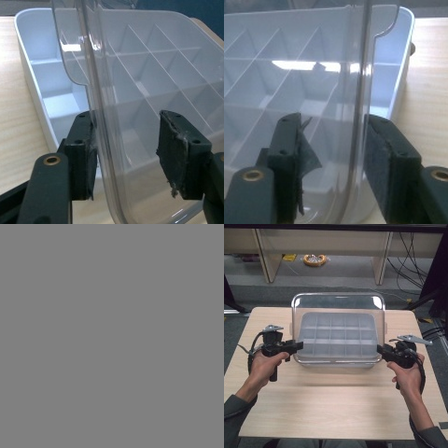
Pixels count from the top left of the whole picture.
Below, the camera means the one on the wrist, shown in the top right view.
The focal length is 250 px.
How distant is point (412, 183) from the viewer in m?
0.077

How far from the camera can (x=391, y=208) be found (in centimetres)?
8.0

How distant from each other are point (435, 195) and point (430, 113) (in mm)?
243

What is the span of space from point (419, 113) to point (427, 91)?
0.121ft

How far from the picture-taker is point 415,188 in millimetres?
76

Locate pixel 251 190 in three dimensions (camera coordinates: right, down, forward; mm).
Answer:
(-22, 20, 63)

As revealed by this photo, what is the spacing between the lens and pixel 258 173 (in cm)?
7.1

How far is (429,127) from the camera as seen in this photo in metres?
0.282

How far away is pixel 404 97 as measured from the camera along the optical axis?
1.036 ft

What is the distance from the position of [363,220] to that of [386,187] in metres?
0.165

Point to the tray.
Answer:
[238,99]

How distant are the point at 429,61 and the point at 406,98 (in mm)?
74

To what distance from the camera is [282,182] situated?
0.076 metres

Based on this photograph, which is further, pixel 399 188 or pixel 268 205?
pixel 399 188

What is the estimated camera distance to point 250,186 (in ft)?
0.213

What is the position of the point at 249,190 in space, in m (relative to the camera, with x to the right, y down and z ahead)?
(-0.022, 0.020, 0.063)
